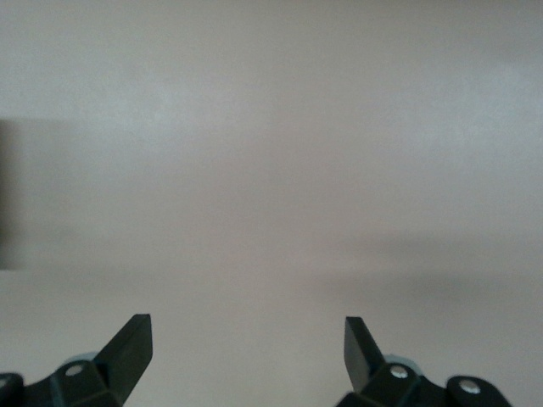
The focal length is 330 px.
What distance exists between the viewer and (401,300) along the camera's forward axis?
550 mm

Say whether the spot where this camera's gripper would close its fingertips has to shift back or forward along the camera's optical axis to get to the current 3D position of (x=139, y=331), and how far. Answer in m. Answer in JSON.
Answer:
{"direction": "back", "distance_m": 0.028}

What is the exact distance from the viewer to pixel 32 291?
1.855 feet

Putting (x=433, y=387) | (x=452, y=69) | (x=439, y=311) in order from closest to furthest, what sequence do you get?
(x=433, y=387), (x=452, y=69), (x=439, y=311)

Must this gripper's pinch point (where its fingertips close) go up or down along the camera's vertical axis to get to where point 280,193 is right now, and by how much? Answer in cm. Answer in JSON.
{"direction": "up", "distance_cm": 7.8}

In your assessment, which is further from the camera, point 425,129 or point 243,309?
point 243,309

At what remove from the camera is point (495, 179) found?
0.519m

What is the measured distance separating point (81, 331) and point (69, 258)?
0.437ft

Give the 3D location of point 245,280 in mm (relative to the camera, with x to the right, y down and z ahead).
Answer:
(-47, 127, 553)

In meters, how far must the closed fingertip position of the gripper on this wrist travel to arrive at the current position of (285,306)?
0.410

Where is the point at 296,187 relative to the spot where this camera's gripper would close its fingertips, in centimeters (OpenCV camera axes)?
(4.8, -8.7, 36.5)

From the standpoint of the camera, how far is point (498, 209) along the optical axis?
0.525 m

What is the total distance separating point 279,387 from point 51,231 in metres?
0.478

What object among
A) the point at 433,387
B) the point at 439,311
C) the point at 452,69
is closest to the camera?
the point at 433,387

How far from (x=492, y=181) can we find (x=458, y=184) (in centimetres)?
5.4

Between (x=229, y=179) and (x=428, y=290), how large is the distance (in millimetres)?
379

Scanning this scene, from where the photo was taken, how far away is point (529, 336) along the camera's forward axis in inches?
21.75

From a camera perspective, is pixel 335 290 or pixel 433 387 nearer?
pixel 433 387

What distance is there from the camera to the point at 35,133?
0.528 meters

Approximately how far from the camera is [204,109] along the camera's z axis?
51.6 centimetres

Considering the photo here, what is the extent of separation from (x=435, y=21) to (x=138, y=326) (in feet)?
1.861

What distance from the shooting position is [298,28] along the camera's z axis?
0.496 metres

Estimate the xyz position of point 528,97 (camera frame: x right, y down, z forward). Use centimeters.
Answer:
(39.2, -16.6, 50.0)

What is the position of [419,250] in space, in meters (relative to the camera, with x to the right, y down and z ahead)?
(0.240, 0.075, 0.538)

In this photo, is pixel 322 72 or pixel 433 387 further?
pixel 322 72

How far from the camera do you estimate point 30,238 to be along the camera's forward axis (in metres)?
0.553

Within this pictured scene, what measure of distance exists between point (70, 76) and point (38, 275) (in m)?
0.339
